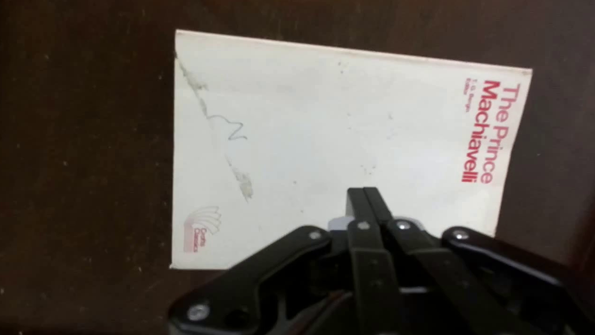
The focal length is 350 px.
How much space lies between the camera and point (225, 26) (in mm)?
171

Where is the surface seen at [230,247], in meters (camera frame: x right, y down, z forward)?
(-0.038, 0.046, 0.198)

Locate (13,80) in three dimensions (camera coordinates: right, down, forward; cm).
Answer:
(-13.3, -4.1, 16.3)

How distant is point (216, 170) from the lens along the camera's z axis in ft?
0.612

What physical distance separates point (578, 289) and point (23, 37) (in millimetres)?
232

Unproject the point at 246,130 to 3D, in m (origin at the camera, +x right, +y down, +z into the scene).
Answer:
(-0.027, -0.020, 0.183)

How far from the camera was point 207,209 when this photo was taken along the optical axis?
191 mm

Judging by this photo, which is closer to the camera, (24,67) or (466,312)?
(466,312)

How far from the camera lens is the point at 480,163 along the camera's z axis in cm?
20.6

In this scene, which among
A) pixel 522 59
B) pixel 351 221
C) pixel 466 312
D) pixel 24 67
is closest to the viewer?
pixel 466 312

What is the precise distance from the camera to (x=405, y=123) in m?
0.194

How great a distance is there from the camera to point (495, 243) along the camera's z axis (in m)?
0.116

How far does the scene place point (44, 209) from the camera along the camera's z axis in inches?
7.06

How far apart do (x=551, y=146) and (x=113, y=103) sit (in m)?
0.249

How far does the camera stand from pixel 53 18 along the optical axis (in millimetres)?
159

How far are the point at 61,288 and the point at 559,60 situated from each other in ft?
1.011

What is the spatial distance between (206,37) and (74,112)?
74 millimetres

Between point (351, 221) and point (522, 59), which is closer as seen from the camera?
point (351, 221)

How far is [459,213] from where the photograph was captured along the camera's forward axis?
0.695 feet

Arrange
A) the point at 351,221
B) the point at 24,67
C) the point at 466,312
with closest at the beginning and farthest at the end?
the point at 466,312, the point at 351,221, the point at 24,67

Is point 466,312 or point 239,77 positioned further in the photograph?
point 239,77

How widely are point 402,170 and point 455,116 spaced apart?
0.042 meters

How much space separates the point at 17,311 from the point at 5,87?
0.397 feet
